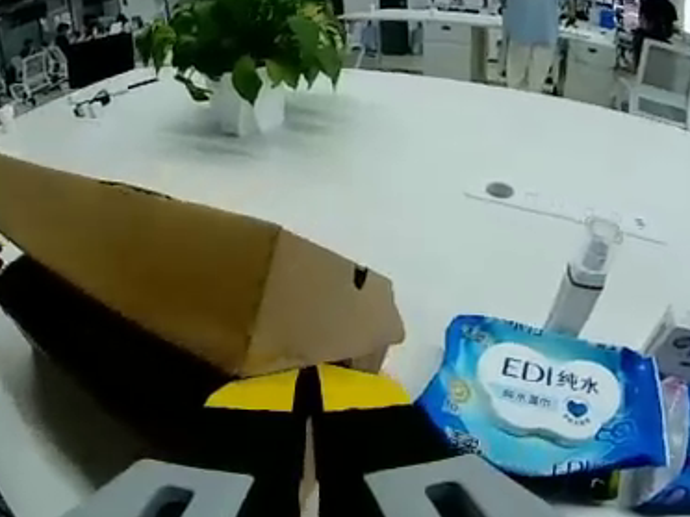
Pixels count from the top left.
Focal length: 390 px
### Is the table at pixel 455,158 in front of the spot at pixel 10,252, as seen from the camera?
No.

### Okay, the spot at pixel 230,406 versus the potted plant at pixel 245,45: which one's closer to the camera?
The spot at pixel 230,406.

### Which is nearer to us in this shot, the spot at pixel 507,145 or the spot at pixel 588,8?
The spot at pixel 507,145.

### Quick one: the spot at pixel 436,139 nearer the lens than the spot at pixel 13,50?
Yes.

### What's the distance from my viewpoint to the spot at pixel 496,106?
77.1 cm.

